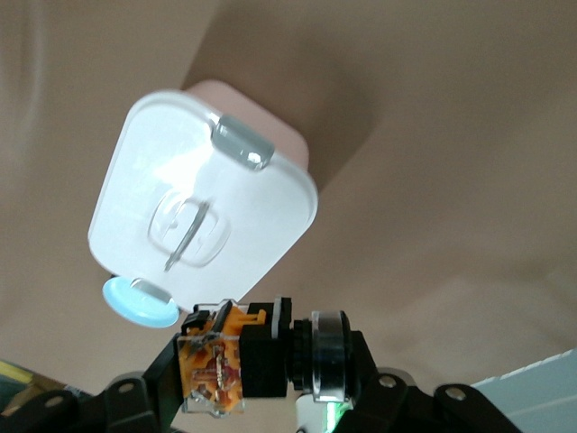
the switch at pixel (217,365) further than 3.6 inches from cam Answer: yes
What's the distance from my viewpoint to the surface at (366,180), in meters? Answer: around 0.546 meters
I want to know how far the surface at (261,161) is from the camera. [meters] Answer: around 0.373 meters
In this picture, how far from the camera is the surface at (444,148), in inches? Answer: around 19.4 inches
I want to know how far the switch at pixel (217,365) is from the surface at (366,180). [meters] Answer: around 0.455 meters
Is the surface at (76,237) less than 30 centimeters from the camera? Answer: no
